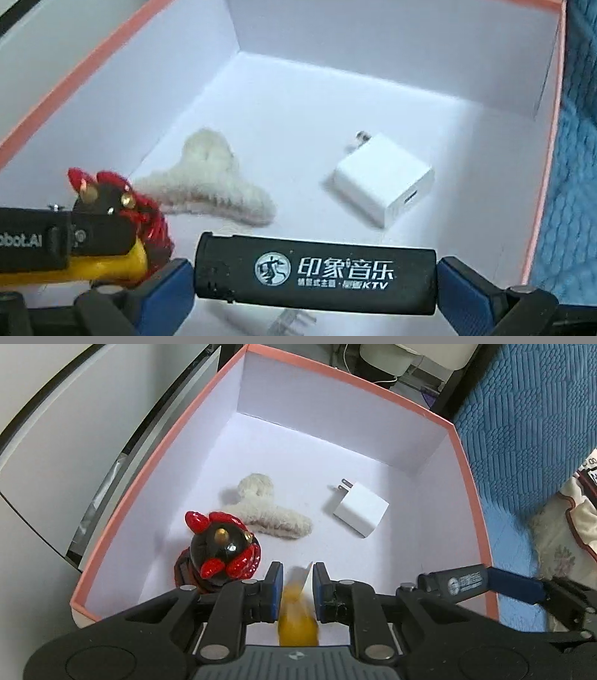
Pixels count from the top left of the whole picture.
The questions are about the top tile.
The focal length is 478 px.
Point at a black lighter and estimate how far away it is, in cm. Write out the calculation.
Location: (315, 273)
Opposite edges: (313, 310), (318, 242)
Span in the image = √((318 - 313)² + (310 - 242)²) = 68 px
Real span ≈ 2.1 cm
Distance = focal length · real span / span in the image = 478 · 2.1 / 68 = 14.8 cm
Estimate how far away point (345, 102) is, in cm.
40.9
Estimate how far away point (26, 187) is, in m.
0.284
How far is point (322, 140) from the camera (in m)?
0.383
